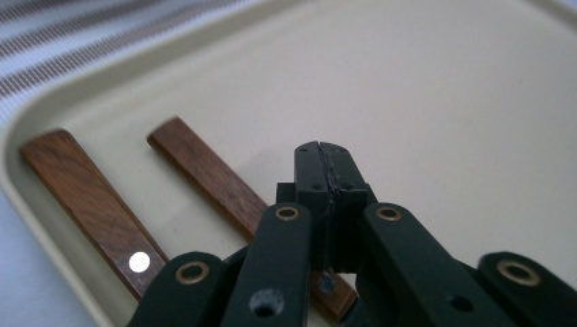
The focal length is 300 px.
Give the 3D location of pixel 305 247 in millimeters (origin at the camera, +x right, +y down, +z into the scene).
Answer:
(4, 18, 61)

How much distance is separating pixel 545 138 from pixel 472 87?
1.97 inches

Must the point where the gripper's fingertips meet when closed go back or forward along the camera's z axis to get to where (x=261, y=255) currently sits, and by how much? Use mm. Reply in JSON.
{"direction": "back", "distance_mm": 53}

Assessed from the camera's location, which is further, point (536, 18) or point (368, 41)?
point (536, 18)

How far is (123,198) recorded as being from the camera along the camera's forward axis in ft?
0.364

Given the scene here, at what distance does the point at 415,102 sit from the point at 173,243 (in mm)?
145

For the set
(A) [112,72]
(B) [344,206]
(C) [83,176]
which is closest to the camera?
(B) [344,206]

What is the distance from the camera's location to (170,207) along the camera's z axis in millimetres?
113

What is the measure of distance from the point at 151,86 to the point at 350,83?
0.103 meters

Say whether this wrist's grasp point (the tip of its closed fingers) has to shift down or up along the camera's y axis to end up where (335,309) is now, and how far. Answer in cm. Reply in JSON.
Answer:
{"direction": "down", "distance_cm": 3.6}

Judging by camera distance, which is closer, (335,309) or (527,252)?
(335,309)

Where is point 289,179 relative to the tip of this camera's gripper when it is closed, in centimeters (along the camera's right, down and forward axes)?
(-1.0, 0.1, 1.6)

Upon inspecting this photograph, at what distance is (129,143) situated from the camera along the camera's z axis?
12.2 cm

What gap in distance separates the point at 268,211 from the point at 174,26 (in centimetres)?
14.1

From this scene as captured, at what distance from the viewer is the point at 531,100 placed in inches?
7.50

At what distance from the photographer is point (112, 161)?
0.117 metres

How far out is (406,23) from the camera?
0.684ft

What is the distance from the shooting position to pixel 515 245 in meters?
0.135

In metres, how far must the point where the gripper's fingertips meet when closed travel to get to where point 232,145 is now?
0.042

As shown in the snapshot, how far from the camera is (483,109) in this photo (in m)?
0.177

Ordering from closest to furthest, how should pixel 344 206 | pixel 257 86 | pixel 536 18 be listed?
1. pixel 344 206
2. pixel 257 86
3. pixel 536 18

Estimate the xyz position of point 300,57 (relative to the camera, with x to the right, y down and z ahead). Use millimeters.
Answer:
(7, -60, 168)

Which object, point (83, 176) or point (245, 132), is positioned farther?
point (245, 132)

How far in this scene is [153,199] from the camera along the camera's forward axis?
4.45 inches

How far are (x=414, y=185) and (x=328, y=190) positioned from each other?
0.078 meters

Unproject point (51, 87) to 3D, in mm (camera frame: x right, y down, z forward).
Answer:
(-92, -29, 114)

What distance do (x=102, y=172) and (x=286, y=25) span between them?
13.1 centimetres
